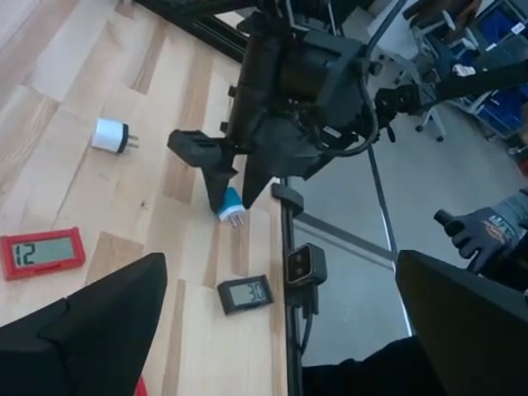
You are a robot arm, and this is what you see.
A gripper closing on the red clock needs an opening of about 35 mm.
From the lens, the red clock is about 316 mm away.
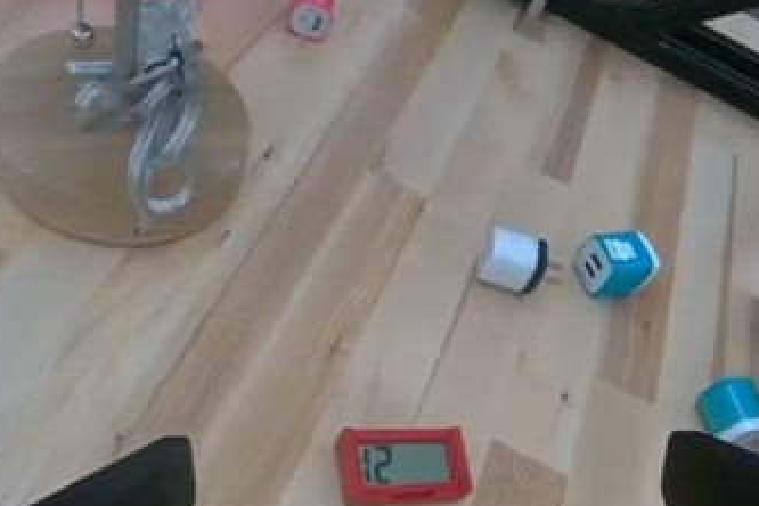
From the lens, the red clock at pixel (400, 466) is about 364 mm away.
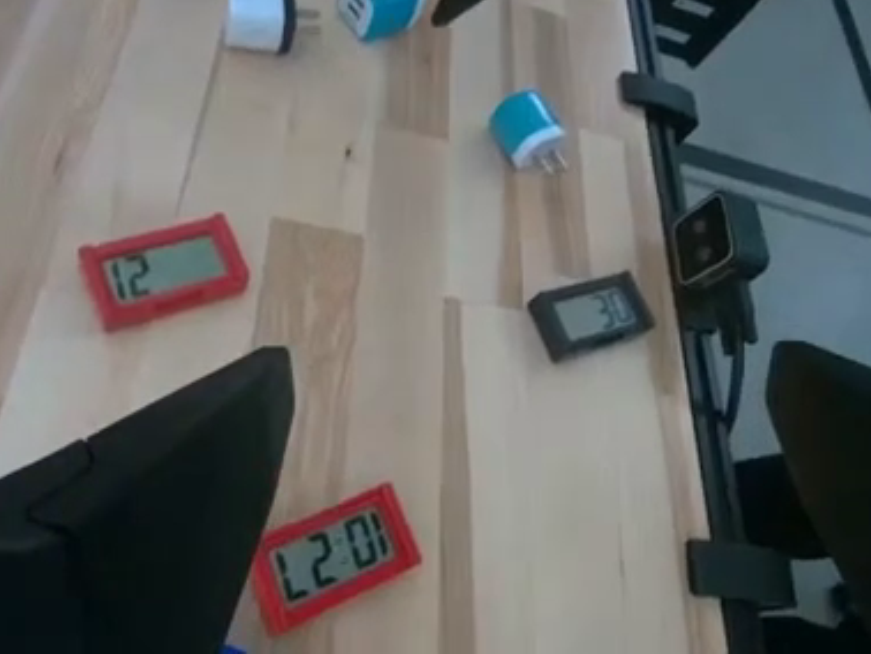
From the lens, the red clock at pixel (342, 551) is about 295 mm away.
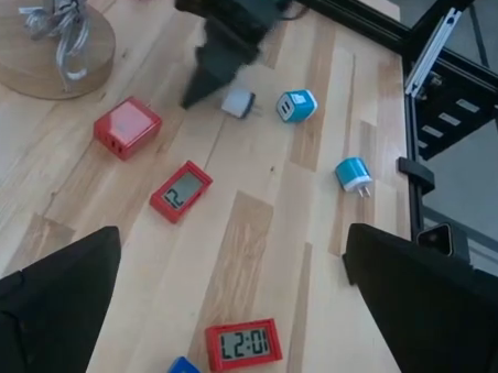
From the lens, the red clock at pixel (241, 343) is about 309 mm away.
